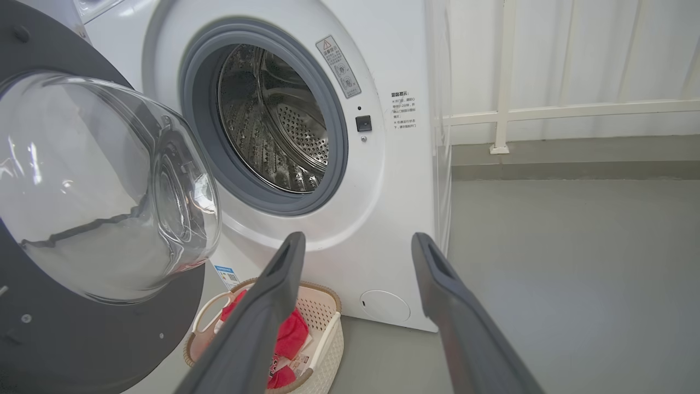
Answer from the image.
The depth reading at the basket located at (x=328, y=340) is 41.9 cm.
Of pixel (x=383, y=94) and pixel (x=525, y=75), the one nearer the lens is pixel (x=383, y=94).
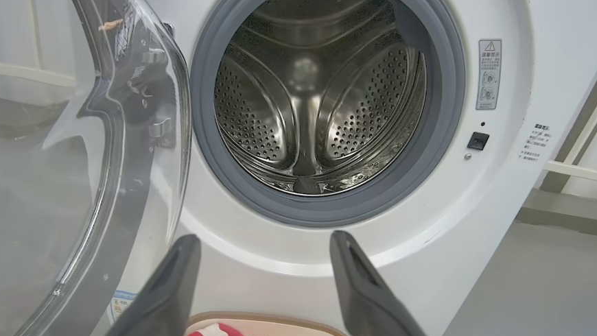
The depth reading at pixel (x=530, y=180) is 43.9 cm.
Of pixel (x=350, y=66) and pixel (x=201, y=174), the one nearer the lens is pixel (x=201, y=174).
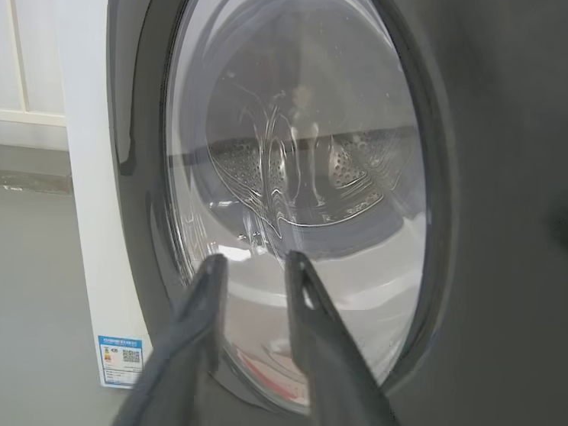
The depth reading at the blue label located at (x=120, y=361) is 55.1 cm.
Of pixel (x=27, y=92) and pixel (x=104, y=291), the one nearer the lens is pixel (x=104, y=291).
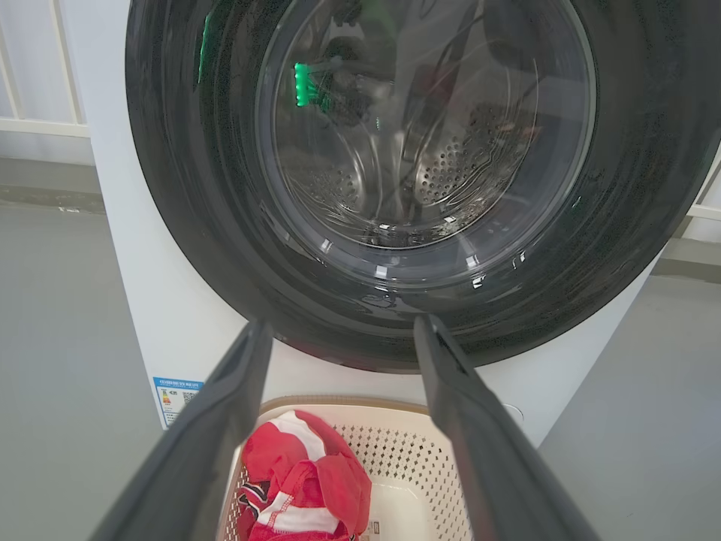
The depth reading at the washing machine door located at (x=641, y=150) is 28.7 cm.
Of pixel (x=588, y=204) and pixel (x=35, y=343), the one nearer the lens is pixel (x=588, y=204).
